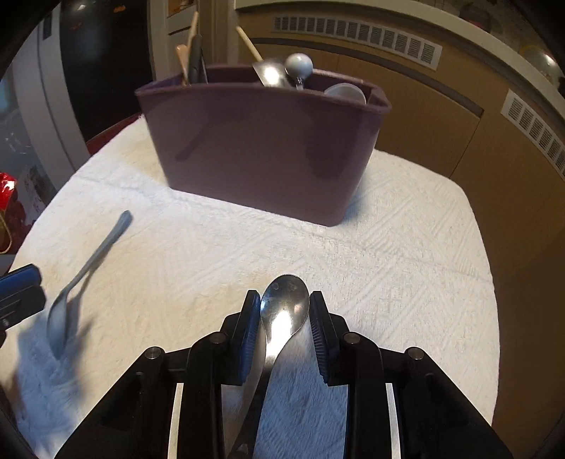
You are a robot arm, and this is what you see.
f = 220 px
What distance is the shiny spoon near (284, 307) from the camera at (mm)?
118 millimetres

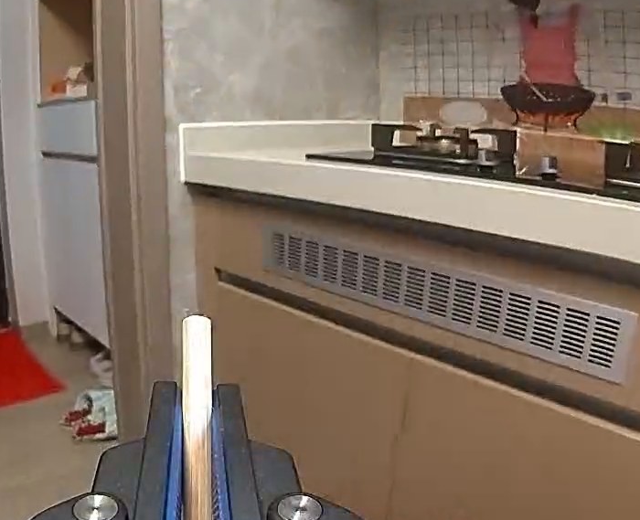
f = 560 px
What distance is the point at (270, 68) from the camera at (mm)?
1126 millimetres

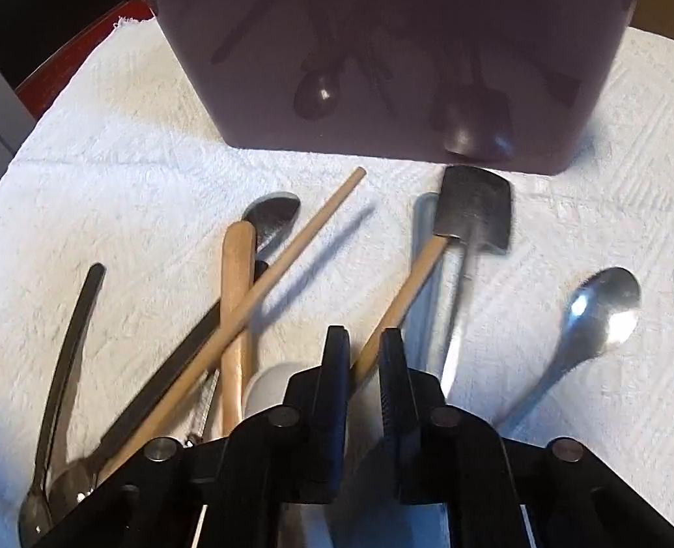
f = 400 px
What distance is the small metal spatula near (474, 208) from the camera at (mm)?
151 millimetres

